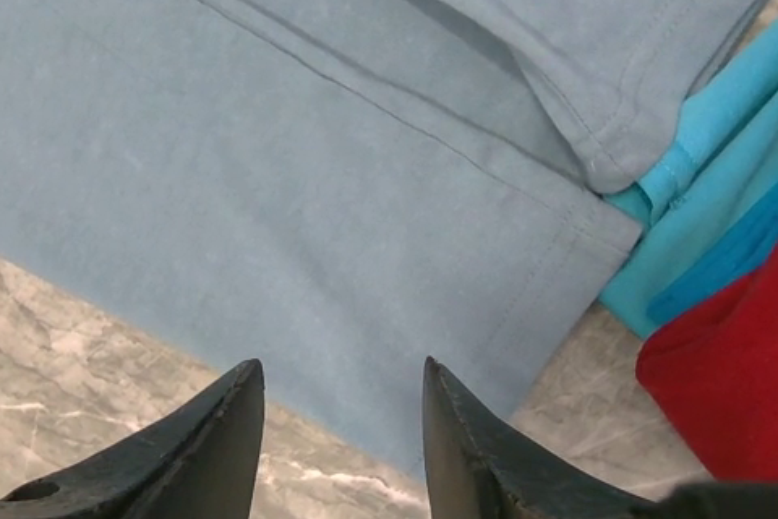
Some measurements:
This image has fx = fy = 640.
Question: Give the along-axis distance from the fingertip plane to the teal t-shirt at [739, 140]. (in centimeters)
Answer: 8.4 centimeters forward.

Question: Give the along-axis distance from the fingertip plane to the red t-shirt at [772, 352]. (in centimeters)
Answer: 1.3 centimeters forward.

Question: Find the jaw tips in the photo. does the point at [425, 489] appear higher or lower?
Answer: In the photo, the point at [425, 489] appears lower than the jaw tips.

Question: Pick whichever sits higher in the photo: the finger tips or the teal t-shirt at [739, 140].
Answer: The teal t-shirt at [739, 140] is higher in the photo.

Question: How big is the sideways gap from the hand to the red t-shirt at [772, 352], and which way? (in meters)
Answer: 0.111 meters right, more or less.

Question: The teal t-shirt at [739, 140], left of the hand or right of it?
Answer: Should be right.

